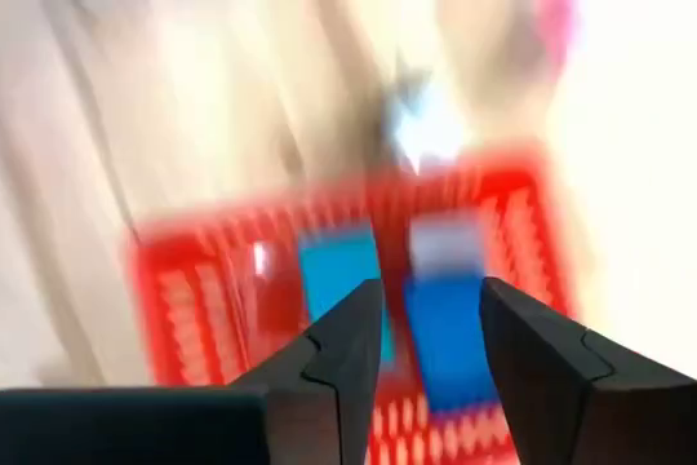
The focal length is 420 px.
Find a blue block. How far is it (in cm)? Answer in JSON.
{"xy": [443, 296], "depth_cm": 18.9}
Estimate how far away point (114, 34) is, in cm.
20.5
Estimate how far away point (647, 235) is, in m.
0.230
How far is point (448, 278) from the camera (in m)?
0.190
